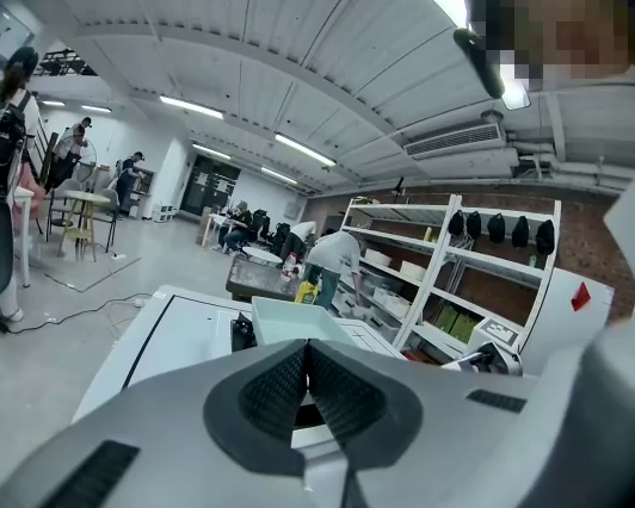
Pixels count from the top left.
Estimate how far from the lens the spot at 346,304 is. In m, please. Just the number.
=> 2.414
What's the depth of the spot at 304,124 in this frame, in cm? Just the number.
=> 283.6
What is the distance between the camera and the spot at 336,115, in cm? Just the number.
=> 235.9
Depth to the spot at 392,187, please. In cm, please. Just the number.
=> 350.5
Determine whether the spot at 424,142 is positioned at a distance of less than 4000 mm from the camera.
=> Yes
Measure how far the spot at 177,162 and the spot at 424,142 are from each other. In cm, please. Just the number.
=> 614.6
